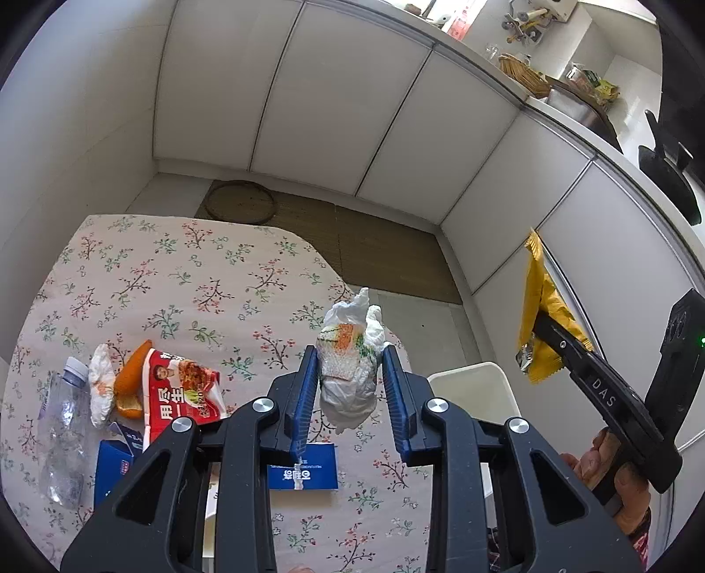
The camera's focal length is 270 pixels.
[request] The white tissue at [348, 351] — how wide is it in reality, in mm? Reply in plain English.
[reply] 25 millimetres, roughly.
[request] How far back from the lens is the white tissue at [348, 351], in mm? Reply in plain English.
[reply] Its depth is about 111 millimetres.
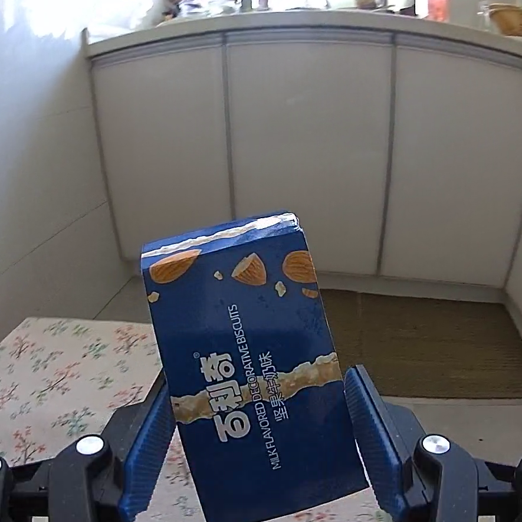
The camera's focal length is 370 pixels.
[request] The blue carton at [233, 292] — how wide is it in reality, in mm? Reply in plain English.
[reply] 55 millimetres, roughly.
[request] How far back from the lens is the blue carton at [233, 292], in mm? Reply in plain English.
[reply] Its depth is about 118 millimetres.
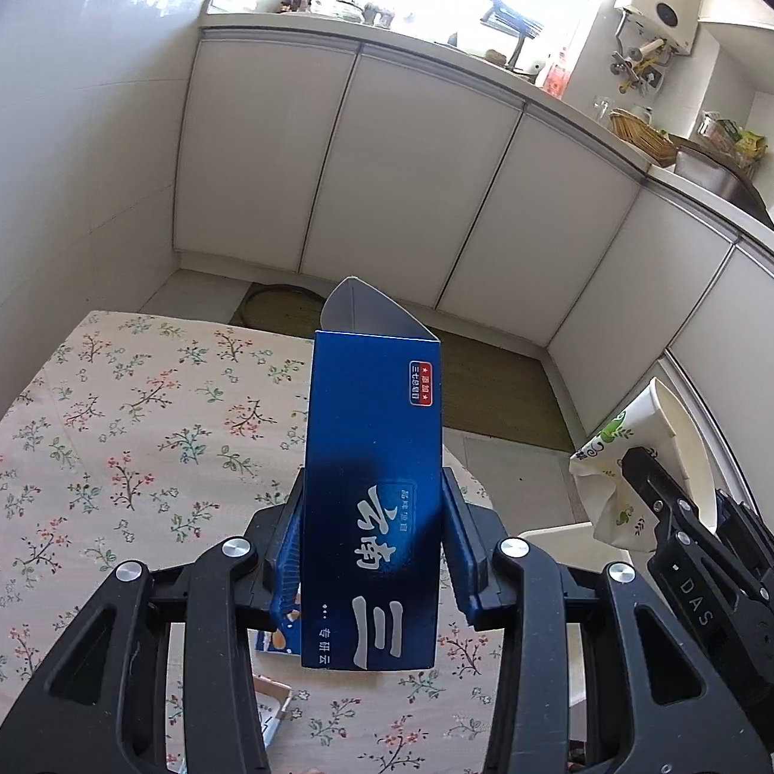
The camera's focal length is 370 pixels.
[request] The tall blue carton — how wide is it in reality, in mm? Reply in plain English.
[reply] 37 millimetres, roughly.
[request] How far back from the lens is the tall blue carton, in mm? Reply in plain English.
[reply] Its depth is about 101 millimetres.
